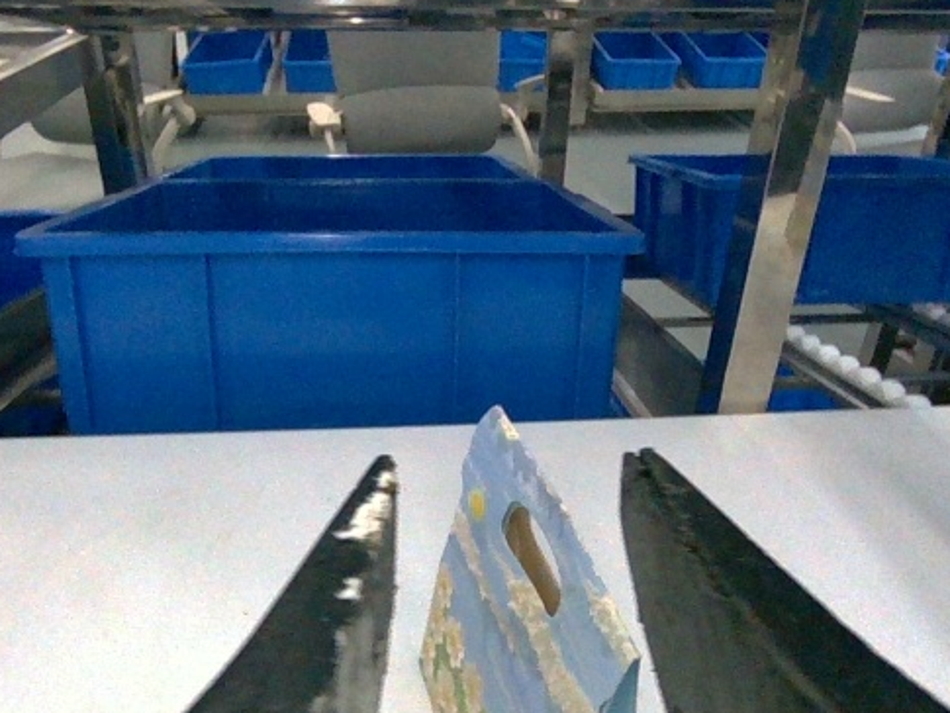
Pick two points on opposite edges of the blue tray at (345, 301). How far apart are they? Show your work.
Physical size ~ 43.2 cm
Edges: (51, 309), (619, 294)
Apparent size = sqrt((619 - 51)**2 + (309 - 294)**2) = 568 px
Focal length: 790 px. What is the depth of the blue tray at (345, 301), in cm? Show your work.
Depth = focal length * physical size / apparent size = 790 * 43.2 / 568 = 60.1 cm
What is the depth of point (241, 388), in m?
0.617
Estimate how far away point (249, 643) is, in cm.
6.9
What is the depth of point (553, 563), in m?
0.269
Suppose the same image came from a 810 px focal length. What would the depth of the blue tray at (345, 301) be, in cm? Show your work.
Depth = focal length * physical size / apparent size = 810 * 43.2 / 568 = 61.6 cm
